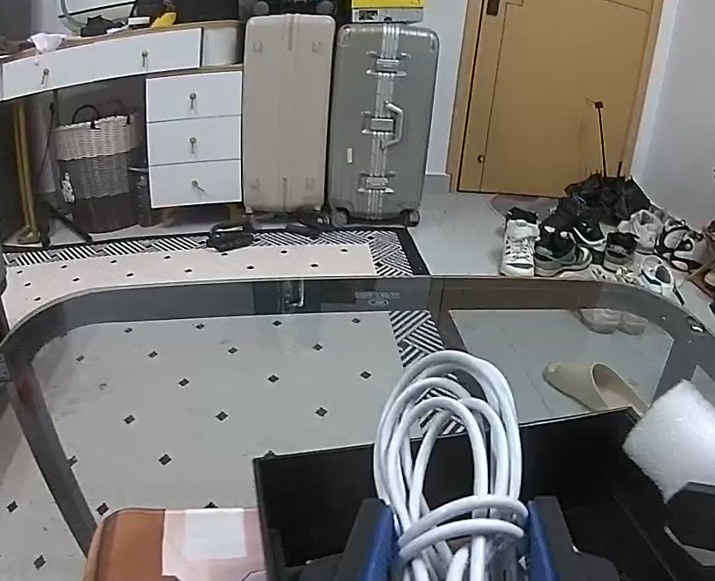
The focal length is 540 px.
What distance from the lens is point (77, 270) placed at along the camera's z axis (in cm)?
164.2

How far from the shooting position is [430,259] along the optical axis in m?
1.742

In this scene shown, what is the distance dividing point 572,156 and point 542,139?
0.180 m

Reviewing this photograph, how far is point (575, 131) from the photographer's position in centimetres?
234.9

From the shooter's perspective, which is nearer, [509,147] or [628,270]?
[628,270]

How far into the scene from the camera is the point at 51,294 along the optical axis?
1501 millimetres

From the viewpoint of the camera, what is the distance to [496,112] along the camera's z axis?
7.569ft

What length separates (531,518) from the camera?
100 millimetres

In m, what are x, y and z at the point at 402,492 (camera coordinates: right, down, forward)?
(0.010, 0.049, 0.125)

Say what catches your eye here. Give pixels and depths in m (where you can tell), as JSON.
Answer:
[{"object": "foam", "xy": [703, 446], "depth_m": 0.122}, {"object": "black open box", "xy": [307, 492], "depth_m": 0.199}, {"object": "coiled white cable", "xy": [454, 492]}, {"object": "glass table", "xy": [157, 407]}, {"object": "printed mat", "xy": [140, 580], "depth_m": 0.219}]

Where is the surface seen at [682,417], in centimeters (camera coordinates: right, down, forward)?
(9.2, 3.5, 13.0)

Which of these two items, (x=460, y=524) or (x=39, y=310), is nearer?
(x=460, y=524)

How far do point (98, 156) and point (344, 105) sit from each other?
927 mm

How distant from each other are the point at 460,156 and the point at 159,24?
4.712 feet

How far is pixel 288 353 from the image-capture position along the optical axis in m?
1.216

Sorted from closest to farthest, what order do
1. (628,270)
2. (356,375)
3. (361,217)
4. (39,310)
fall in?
(39,310) → (356,375) → (628,270) → (361,217)

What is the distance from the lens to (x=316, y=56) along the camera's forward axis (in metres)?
1.702

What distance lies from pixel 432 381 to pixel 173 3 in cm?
194.0
